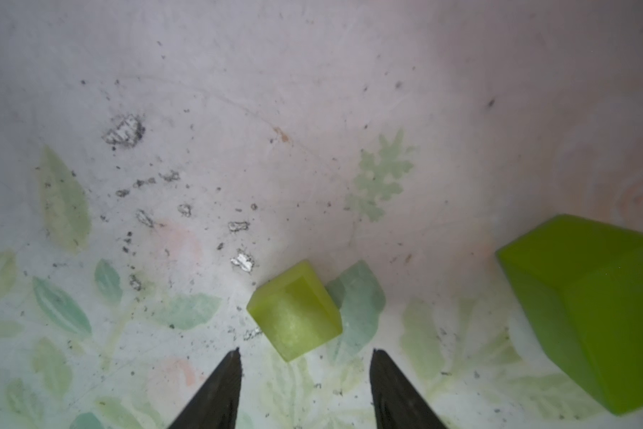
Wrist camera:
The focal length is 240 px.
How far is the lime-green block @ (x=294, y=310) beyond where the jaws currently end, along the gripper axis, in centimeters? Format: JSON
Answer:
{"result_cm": 1.3}
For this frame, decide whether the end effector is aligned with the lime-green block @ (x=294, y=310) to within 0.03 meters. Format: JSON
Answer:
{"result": true}
